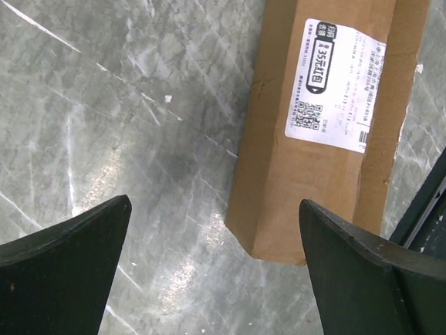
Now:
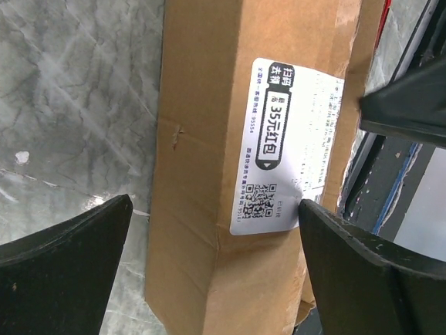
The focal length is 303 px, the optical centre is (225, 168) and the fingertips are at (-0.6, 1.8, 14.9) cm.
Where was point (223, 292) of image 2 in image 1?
[277, 181]
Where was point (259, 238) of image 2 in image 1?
[307, 144]
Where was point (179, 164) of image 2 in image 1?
[259, 104]
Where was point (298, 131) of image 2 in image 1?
[340, 69]
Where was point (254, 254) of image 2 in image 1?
[303, 157]
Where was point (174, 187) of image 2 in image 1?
[255, 123]
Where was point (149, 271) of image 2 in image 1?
[232, 198]
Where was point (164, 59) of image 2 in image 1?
[259, 47]
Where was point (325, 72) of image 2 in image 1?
[364, 33]
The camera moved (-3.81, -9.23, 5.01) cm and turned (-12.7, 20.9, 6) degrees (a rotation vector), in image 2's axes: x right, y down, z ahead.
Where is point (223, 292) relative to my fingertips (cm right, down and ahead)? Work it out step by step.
Match in image 1: (277, 181)
Lens distortion: small
Corrected for the turn = (277, 181) rotated by (12.7, -20.9, -6) degrees = (162, 113)
Shift in y = 113 − 292 = -179 px
Pixels from centre = 113 − 168 = -55 px
Depth = (focal length × move down − pixels from centre × move ahead) ÷ shift = (303 × (-9.23) − (-55) × 5.01) ÷ (-179) = (-2796.69 − (-275.55)) ÷ (-179) = -2521.14 ÷ (-179) = 14.1 cm
Right of the camera = (x − centre x) × depth ÷ focal length = (223 − 225) × 14.1 ÷ 303 = -0.1 cm
Down from the camera = (y − centre y) × depth ÷ focal length = (292 − 168) × 14.1 ÷ 303 = 5.8 cm
From the fingertips = (right, down, depth) − fingertips = (-0.1, 5.8, 14.1) − (-0.6, 1.8, 14.9) = (0.5, 4.0, -0.8) cm
If I closed now, would that point be between the fingertips? no
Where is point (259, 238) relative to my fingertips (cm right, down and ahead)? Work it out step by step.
Match in image 1: (307, 144)
Lens distortion: small
Corrected for the turn = (307, 144) rotated by (12.7, -20.9, -6) degrees = (189, 72)
Shift in y = 72 − 238 = -166 px
Pixels from centre = 72 − 168 = -96 px
Depth = (focal length × move down − pixels from centre × move ahead) ÷ shift = (303 × (-9.23) − (-96) × 5.01) ÷ (-166) = (-2796.69 − (-480.96)) ÷ (-166) = -2315.73 ÷ (-166) = 14.0 cm
Right of the camera = (x − centre x) × depth ÷ focal length = (259 − 225) × 14.0 ÷ 303 = 1.6 cm
Down from the camera = (y − centre y) × depth ÷ focal length = (238 − 168) × 14.0 ÷ 303 = 3.2 cm
From the fingertips = (right, down, depth) − fingertips = (1.6, 3.2, 14.0) − (-0.6, 1.8, 14.9) = (2.2, 1.4, -0.9) cm
If I closed now, would that point be between the fingertips? maybe
